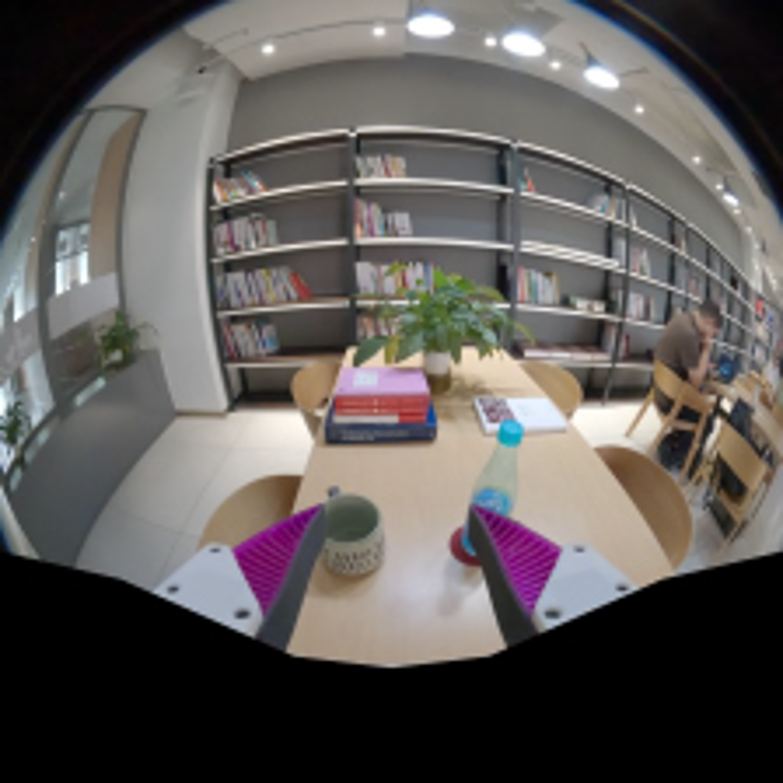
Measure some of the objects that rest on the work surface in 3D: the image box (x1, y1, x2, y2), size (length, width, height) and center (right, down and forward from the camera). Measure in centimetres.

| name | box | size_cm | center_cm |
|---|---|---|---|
| grey ceramic mug | [322, 493, 385, 577] | [10.0, 8.5, 8.9] | [-5.5, 21.4, 40.5] |

